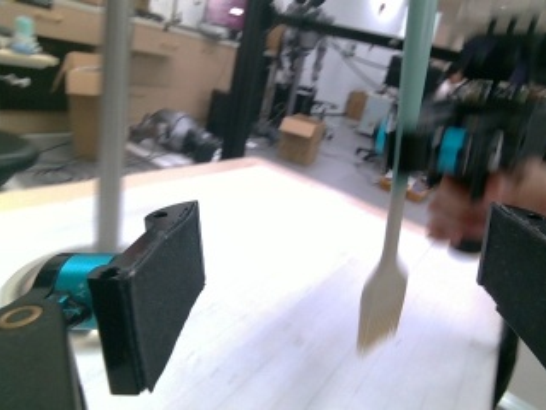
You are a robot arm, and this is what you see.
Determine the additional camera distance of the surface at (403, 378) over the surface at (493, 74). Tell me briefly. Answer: Roughly 102 mm.
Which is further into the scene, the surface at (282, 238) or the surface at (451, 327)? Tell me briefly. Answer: The surface at (282, 238) is further away.
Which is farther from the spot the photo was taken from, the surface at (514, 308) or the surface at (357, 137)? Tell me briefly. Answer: Farther: the surface at (357, 137)
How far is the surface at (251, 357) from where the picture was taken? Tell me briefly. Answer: Roughly 304 mm from the viewpoint.
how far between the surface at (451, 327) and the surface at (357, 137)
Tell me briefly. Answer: Around 3719 mm.
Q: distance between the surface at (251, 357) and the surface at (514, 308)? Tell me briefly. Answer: I get 253 mm.
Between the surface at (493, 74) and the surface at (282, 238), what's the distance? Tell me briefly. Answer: Roughly 344 mm in a straight line.
